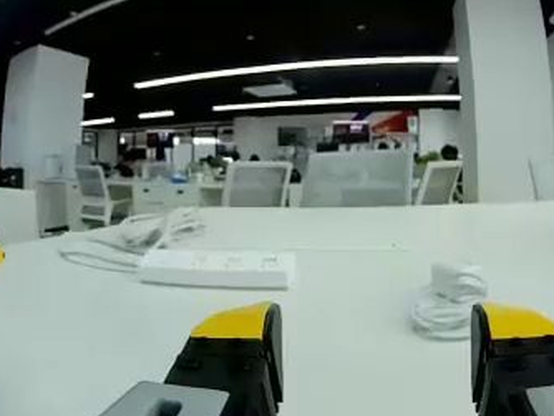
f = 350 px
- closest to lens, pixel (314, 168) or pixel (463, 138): pixel (314, 168)
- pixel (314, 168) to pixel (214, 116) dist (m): 3.9
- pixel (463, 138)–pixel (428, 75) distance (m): 1.8
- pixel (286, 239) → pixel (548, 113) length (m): 2.7
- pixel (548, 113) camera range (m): 2.2
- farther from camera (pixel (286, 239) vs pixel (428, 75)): pixel (428, 75)
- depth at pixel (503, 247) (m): 0.5
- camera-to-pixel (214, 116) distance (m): 5.0
